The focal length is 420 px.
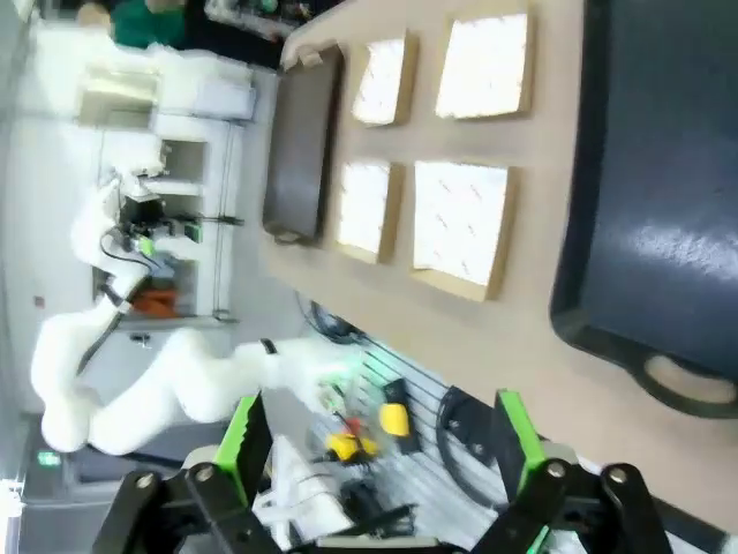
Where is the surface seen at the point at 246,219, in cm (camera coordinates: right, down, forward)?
(-118.3, -61.3, 369.7)

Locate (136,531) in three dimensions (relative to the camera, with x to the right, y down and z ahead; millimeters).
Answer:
(-52, 54, 70)

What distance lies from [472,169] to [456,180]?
3.0 centimetres

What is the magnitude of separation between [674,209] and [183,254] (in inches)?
161.59

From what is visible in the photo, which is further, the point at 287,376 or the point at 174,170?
the point at 174,170

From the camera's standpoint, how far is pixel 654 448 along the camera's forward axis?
0.927 ft

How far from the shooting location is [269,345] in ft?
2.926

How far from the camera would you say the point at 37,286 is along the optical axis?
9.981 ft

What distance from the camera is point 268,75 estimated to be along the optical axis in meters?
3.426

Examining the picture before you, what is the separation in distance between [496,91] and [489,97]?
1.1 centimetres

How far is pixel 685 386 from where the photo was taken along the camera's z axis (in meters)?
0.261

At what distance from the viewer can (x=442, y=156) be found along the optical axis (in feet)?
1.625

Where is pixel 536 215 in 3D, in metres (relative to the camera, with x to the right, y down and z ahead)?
(0.160, -0.071, 0.391)

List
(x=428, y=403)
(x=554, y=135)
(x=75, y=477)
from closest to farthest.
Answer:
(x=554, y=135) < (x=428, y=403) < (x=75, y=477)

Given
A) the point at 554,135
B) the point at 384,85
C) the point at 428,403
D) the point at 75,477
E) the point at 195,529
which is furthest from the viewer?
the point at 75,477

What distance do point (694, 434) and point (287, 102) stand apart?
0.944m

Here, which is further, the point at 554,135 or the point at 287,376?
the point at 287,376

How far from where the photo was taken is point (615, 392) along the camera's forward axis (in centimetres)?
32.0

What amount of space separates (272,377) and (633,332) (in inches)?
28.65

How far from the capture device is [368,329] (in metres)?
0.634

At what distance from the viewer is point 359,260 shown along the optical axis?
650mm

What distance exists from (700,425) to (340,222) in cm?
56.1

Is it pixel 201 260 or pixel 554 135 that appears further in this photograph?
pixel 201 260
